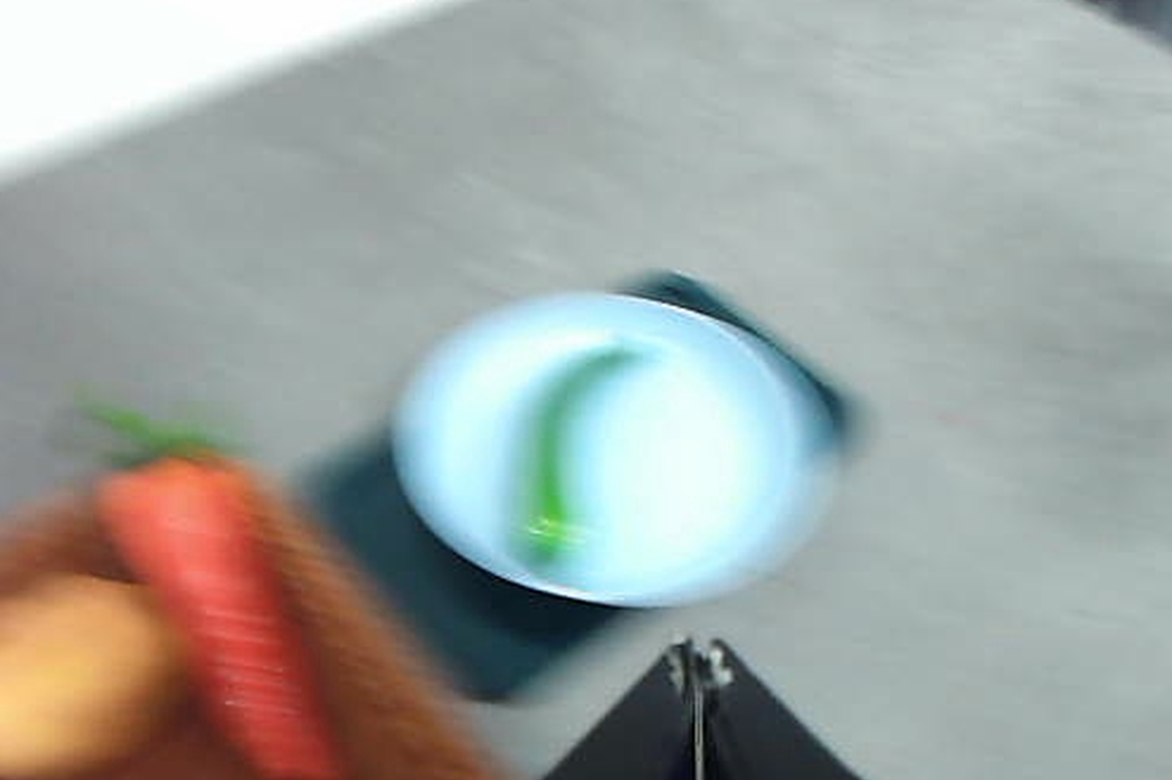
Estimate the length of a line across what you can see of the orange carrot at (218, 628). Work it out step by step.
Actual span ≈ 13.9 cm
Opposite edges: (160, 461), (271, 778)
Apparent span = sqrt((271 - 160)^2 + (778 - 461)^2) = 336 px
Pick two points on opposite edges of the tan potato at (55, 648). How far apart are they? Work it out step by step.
Actual span ≈ 7.6 cm
Opposite edges: (55, 577), (55, 776)
Apparent span = 776 - 577 = 199 px
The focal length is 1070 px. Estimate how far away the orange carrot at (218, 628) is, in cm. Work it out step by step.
Distance from the camera = focal length * actual span / apparent span = 1070 * 13.9 / 336 = 44.3 cm
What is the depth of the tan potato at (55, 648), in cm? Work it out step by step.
Distance from the camera = focal length * actual span / apparent span = 1070 * 7.6 / 199 = 40.9 cm
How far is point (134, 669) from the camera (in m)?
0.43
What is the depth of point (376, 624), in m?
0.43
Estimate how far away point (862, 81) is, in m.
0.82
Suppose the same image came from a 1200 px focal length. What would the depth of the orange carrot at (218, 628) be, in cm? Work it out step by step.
Distance from the camera = focal length * actual span / apparent span = 1200 * 13.9 / 336 = 49.6 cm
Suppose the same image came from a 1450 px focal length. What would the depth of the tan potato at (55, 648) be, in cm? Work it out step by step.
Distance from the camera = focal length * actual span / apparent span = 1450 * 7.6 / 199 = 55.4 cm
